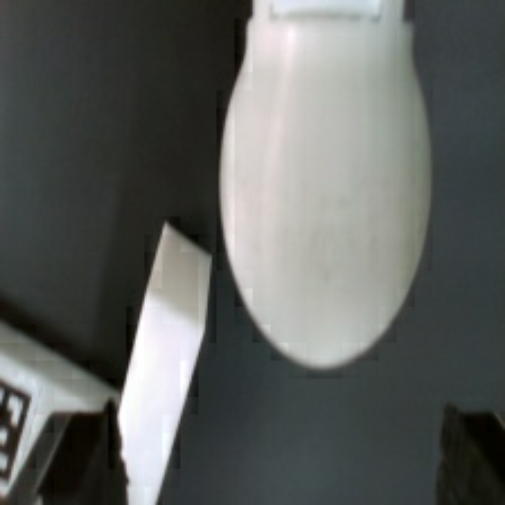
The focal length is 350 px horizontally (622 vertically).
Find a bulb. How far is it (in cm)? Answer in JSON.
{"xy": [328, 170], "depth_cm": 8.3}
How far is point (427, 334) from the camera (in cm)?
16.2
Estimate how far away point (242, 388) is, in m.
0.166
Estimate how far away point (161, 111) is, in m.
0.133
